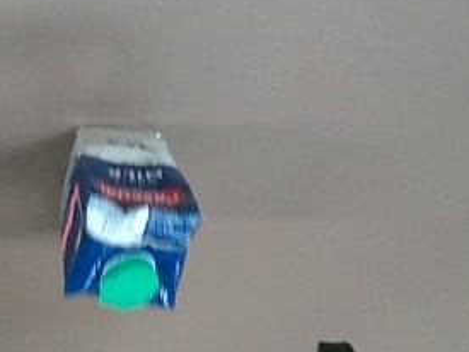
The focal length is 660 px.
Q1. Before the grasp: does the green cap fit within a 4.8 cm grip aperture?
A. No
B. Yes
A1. B

